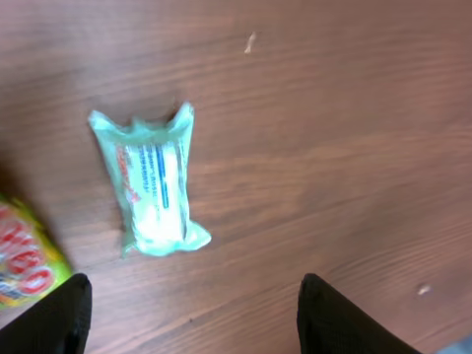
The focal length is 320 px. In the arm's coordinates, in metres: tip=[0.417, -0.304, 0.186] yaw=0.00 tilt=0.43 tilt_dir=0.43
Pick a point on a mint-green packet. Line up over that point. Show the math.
Mint-green packet: pixel (144, 147)
Going straight down, the gripper lands at: (100, 159)
Offset right in the image ≈ 0.029 m
Offset up in the image ≈ 0.014 m
Image right, in the arm's axes = (cos(yaw), sin(yaw)) = (cos(0.00), sin(0.00)) = (1.000, 0.000)
Image up, in the arm's axes = (-sin(yaw), cos(yaw)) = (0.000, 1.000)
Move = offset right × image right + offset up × image up = 0.029 × (1.000, 0.000) + 0.014 × (0.000, 1.000) = (0.029, 0.014) m
Goal = tip + move = (0.417, -0.304) + (0.029, 0.014) = (0.446, -0.290) m
Distance to move = √(0.029² + 0.014²) = 0.032 m
Lined up before moving (within 0.02 m)? 0.032 ≥ 0.02, so no
